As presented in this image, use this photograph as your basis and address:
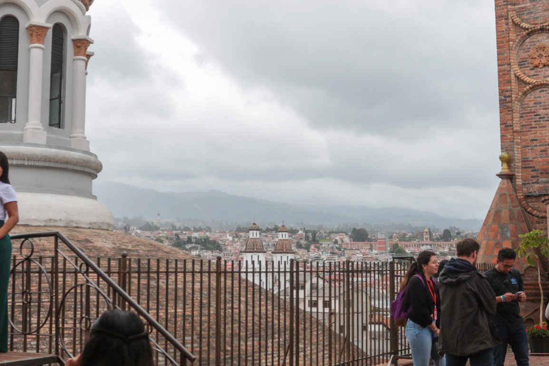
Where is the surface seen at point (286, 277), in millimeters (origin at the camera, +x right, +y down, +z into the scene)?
(162, 1364, 10259)

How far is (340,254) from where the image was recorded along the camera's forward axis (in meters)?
61.1

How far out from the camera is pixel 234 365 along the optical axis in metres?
11.2

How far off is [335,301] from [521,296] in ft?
9.95

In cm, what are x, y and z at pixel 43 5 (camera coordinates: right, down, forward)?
(-527, -405, 1563)

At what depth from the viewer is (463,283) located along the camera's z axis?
22.9 feet

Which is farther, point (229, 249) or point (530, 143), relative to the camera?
point (229, 249)

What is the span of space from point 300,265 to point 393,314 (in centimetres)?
159

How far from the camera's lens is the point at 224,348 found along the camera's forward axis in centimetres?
806

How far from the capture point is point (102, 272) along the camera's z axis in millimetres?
6035

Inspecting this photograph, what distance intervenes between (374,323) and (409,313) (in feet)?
11.4

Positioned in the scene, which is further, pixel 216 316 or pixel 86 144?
pixel 86 144

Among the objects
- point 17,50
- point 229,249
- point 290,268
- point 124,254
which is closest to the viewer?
point 124,254

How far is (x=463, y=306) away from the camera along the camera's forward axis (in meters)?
6.91

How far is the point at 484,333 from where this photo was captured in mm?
6835

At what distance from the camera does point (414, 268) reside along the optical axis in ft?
27.8

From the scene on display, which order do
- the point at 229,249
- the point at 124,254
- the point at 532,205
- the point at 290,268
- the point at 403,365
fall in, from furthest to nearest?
the point at 229,249 → the point at 532,205 → the point at 403,365 → the point at 290,268 → the point at 124,254

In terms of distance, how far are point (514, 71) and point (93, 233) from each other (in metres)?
12.1

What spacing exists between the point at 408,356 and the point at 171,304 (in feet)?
13.4

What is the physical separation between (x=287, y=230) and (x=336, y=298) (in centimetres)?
5181

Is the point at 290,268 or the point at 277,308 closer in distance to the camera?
the point at 290,268

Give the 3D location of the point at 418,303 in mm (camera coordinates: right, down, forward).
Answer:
(1636, 1375, 8219)

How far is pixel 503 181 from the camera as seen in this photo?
19054 millimetres
